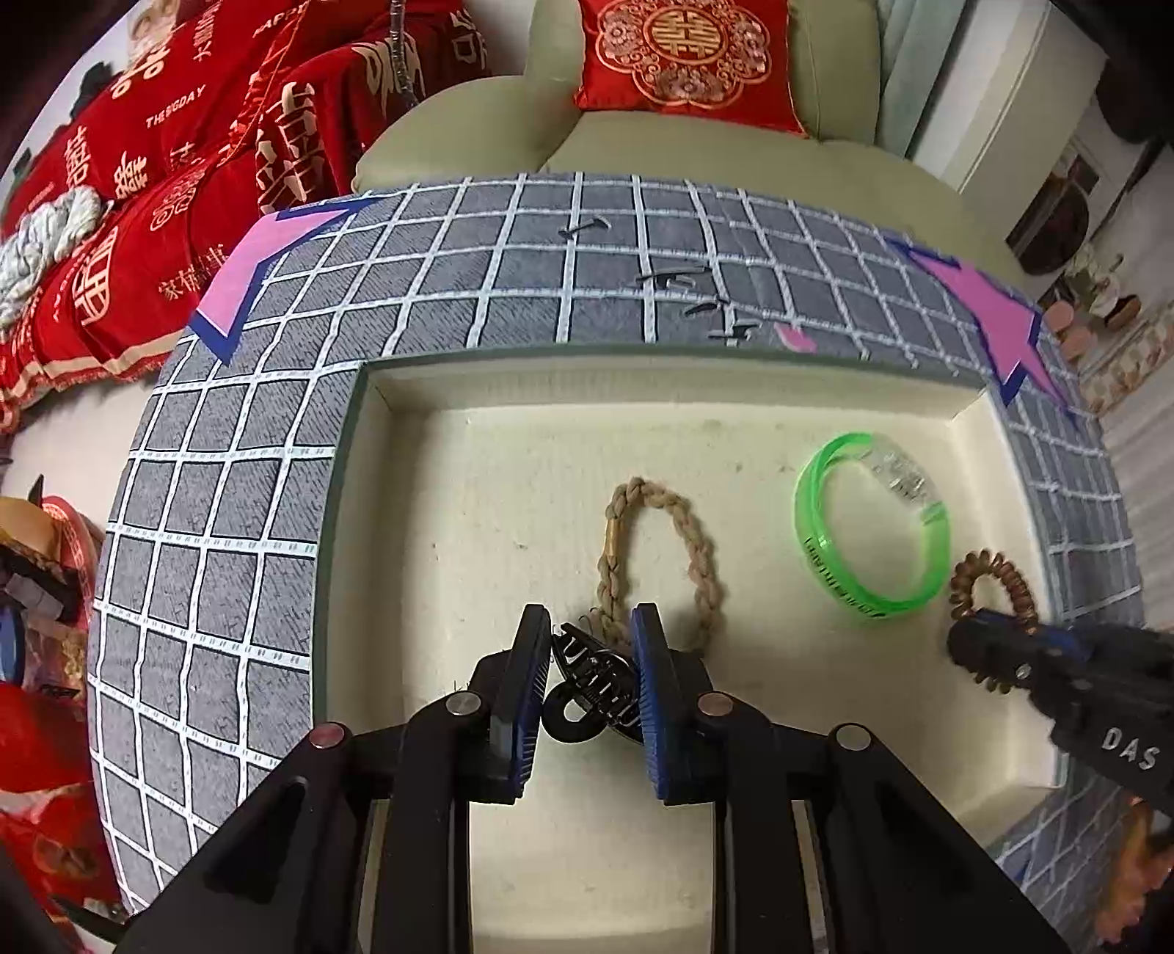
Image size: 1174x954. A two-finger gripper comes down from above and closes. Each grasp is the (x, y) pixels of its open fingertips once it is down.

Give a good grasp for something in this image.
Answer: [[822, 434], [919, 622]]

